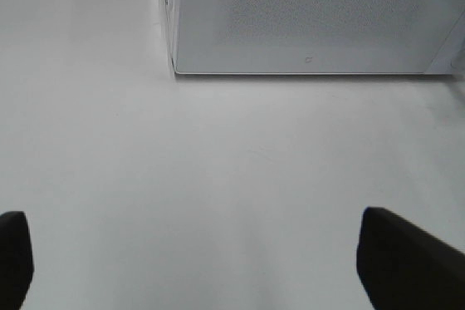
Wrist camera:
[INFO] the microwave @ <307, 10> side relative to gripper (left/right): right
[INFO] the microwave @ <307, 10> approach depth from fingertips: 386 mm
